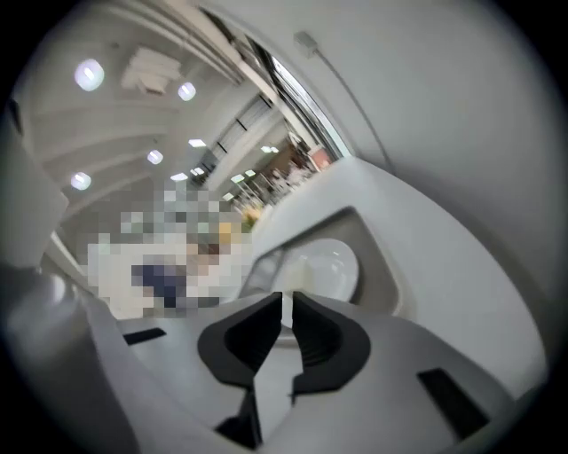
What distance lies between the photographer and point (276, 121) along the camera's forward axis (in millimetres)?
3970

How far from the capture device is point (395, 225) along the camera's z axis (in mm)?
179

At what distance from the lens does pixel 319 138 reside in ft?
9.122

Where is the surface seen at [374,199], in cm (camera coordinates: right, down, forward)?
(19.0, -6.0, 26.0)

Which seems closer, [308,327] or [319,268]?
[308,327]

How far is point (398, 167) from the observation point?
0.397m

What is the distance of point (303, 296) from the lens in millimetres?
92

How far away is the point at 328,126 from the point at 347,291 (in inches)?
92.62

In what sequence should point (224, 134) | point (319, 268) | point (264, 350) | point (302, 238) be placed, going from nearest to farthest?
1. point (264, 350)
2. point (319, 268)
3. point (302, 238)
4. point (224, 134)

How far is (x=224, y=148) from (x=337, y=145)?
14.495 feet

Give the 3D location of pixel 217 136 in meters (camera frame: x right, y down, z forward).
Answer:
(-2.686, -3.480, 4.215)

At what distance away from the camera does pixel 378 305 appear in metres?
0.114

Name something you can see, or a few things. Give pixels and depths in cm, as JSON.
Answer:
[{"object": "plate", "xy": [325, 271], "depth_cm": 20.2}]

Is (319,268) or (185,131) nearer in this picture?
(319,268)

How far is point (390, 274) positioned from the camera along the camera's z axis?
12.4cm

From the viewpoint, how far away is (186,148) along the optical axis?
4128 millimetres

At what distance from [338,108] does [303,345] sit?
0.838 m

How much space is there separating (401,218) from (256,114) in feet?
18.332
